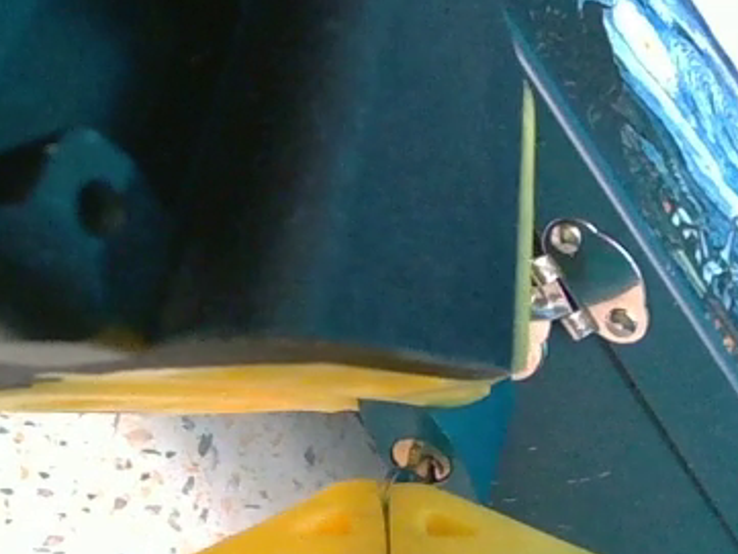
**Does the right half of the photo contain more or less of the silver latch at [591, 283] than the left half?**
more

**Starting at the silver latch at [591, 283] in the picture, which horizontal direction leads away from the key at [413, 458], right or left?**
right

